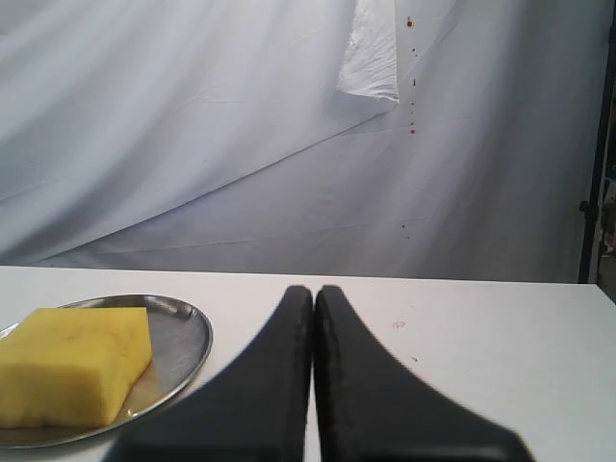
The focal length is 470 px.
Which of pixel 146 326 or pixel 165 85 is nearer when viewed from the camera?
pixel 146 326

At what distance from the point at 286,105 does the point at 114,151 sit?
18.18 inches

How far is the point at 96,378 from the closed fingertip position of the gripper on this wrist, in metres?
0.36

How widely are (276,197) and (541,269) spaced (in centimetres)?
73.3

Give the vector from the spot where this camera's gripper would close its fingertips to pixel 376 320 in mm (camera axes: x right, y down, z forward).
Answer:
(86, 104, 477)

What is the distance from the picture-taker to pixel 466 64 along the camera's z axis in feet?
3.78

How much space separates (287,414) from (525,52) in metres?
1.26

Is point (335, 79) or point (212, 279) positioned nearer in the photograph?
point (212, 279)

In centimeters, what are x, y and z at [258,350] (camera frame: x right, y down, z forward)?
(-0.8, 2.4, 8.3)

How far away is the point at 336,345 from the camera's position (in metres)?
0.09

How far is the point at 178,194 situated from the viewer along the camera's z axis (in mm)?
1263

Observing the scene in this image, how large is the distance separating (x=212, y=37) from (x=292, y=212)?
0.48m

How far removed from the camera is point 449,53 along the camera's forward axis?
3.768ft

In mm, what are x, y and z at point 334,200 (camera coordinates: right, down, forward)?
(73, -28, 1254)

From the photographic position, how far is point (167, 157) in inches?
48.54

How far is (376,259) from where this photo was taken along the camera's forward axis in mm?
1291

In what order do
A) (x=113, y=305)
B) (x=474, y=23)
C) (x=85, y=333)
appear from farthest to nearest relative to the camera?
(x=474, y=23)
(x=113, y=305)
(x=85, y=333)

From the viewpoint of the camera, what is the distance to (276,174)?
1239mm

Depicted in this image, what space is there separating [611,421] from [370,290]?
12.64 inches

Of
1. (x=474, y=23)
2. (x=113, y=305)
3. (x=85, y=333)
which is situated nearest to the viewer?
(x=85, y=333)

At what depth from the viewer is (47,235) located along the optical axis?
4.285 ft

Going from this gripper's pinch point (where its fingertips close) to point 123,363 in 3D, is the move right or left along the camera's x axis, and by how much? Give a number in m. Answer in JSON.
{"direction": "left", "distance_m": 0.177}

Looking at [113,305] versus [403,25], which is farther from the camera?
[403,25]

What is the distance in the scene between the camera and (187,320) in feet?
1.93

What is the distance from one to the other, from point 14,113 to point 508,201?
4.197ft

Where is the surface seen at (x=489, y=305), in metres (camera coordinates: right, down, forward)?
(0.241, 0.125, 0.631)

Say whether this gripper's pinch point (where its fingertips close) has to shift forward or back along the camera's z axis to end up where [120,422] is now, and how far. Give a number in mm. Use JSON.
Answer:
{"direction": "forward", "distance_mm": 300}
